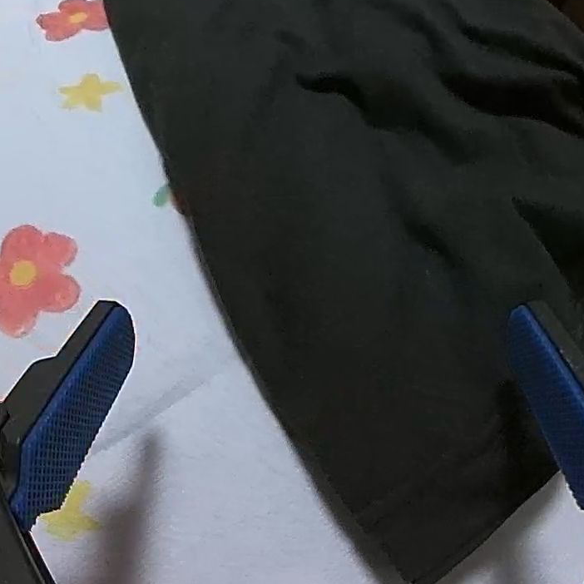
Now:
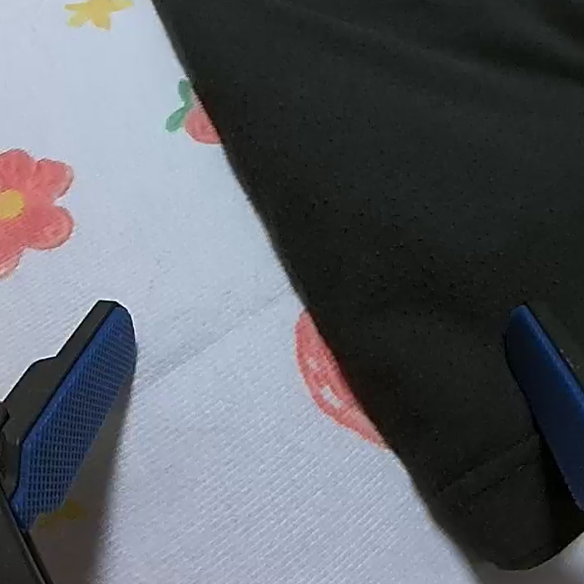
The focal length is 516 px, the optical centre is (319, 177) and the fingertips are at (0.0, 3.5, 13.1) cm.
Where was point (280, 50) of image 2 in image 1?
[252, 130]
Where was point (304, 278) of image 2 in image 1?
[277, 329]
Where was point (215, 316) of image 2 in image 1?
[202, 363]
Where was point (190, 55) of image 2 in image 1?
[169, 135]
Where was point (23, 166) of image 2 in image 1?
[33, 240]
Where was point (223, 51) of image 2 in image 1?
[198, 130]
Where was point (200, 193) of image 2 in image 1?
[187, 260]
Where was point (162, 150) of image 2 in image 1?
[152, 222]
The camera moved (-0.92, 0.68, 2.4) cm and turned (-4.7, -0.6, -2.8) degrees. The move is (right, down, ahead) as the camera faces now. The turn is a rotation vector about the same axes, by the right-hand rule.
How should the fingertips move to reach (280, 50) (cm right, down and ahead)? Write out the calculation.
In image 1: (252, 130)
Lens distortion: small
Without the rotation = (252, 130) rotated by (4.7, 0.6, 2.8) degrees = (260, 84)
Shift in y = 84 - 50 = 34 px
Pixels from centre = 84 - 177 = -93 px
Depth = (focal length * move down - pixels from centre * move ahead) / shift = (516 * 0.68 - (-93) * 2.4) / 34 = (350.88 - (-223.2)) / 34 = 574.08 / 34 = 16.9 cm
Right of the camera = (x - centre x) * depth / focal length = (280 - 319) * 16.9 / 516 = -1.3 cm
Down from the camera = (y - centre y) * depth / focal length = (50 - 177) * 16.9 / 516 = -4.2 cm
Offset = (right, down, depth) - fingertips = (-1.3, -4.2, 16.9) - (0.0, 3.5, 13.1) = (-1.3, -7.7, 3.8) cm
Is that point where the fingertips would close? no
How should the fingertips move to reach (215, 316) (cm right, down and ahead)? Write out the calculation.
In image 1: (202, 363)
Lens distortion: too large to triangulate
Estimated depth ≈ 11.9 cm
Right of the camera = (x - centre x) * depth / focal length = (215 - 319) * 11.9 / 516 = -2.4 cm
Down from the camera = (y - centre y) * depth / focal length = (316 - 177) * 11.9 / 516 = 3.2 cm
Offset = (right, down, depth) - fingertips = (-2.4, 3.2, 11.9) - (0.0, 3.5, 13.1) = (-2.4, -0.3, -1.2) cm
Is that point where the fingertips would close? maybe
